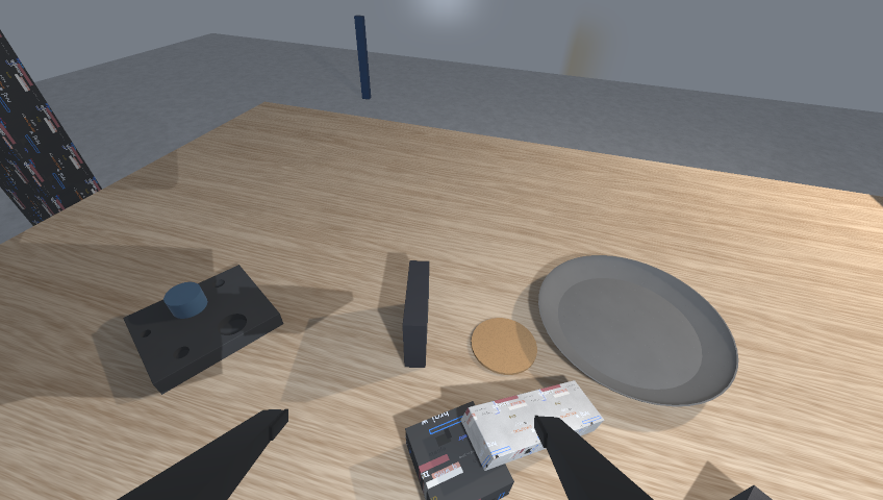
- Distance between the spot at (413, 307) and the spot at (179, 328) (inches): 12 inches
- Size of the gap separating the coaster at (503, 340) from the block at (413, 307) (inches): 2 inches
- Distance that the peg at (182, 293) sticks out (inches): 1 inch
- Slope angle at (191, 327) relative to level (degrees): 0 deg
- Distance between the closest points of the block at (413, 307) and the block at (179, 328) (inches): 7 inches
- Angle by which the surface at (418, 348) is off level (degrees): 90 deg
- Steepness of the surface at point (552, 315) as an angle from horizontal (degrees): 27 deg
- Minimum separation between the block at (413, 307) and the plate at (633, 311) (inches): 6 inches
